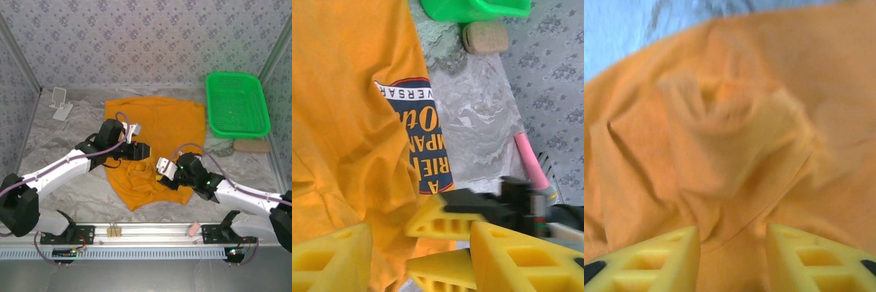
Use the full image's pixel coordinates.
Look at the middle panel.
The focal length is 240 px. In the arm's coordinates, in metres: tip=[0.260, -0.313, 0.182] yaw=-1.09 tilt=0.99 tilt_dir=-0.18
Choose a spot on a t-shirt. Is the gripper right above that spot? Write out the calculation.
T-shirt: pixel (299, 103)
Where the gripper would land: (296, 223)
Gap right in the image ≈ -0.013 m
Gap up in the image ≈ 0.109 m
Image right, in the arm's axes = (cos(yaw), sin(yaw)) = (cos(-1.09), sin(-1.09)) = (0.462, -0.887)
Image up, in the arm's axes = (-sin(yaw), cos(yaw)) = (0.887, 0.462)
Move = gap right × image right + gap up × image up = -0.013 × (0.462, -0.887) + 0.109 × (0.887, 0.462) = (0.091, 0.062) m
New position = tip + move = (0.260, -0.313) + (0.091, 0.062) = (0.351, -0.251) m
Length of the move = √(0.091² + 0.062²) = 0.110 m
Lined up (within 0.02 m)? 0.110 ≥ 0.02, so no
